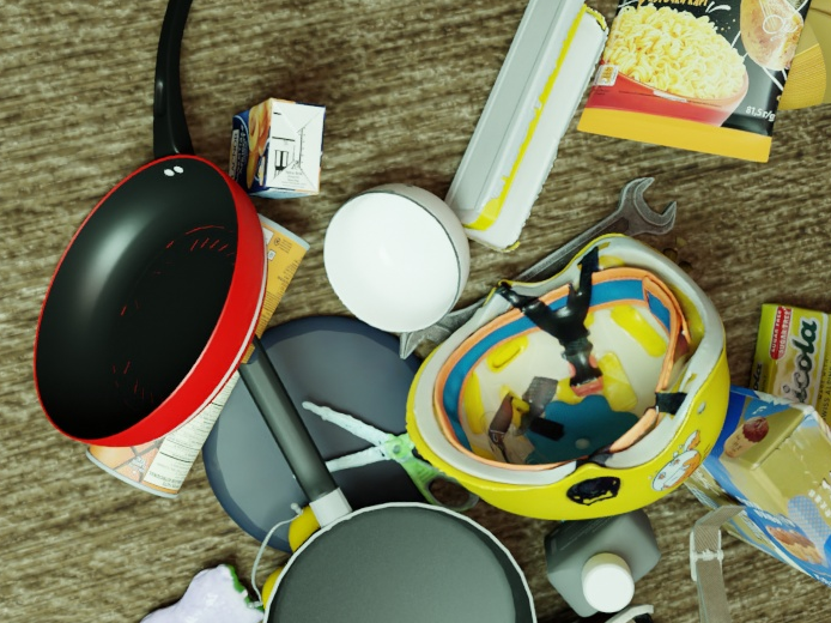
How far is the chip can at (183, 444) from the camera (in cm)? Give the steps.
Opposite edges: (301, 238), (122, 482)
Physical size parallel to the image plane: about 22.7 cm
Apparent size = sqrt((301 - 122)^2 + (482 - 238)^2) = 303 px
Focal length: about 1100 px
Depth = focal length * physical size / apparent size = 1100 * 22.7 / 303 = 82.4 cm
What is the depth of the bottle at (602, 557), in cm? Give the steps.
Opposite edges: (546, 573), (660, 553)
Physical size parallel to the image plane: about 9.1 cm
Apparent size = sqrt((660 - 546)^2 + (573 - 553)^2) = 116 px
Depth = focal length * physical size / apparent size = 1100 * 9.1 / 116 = 86.3 cm
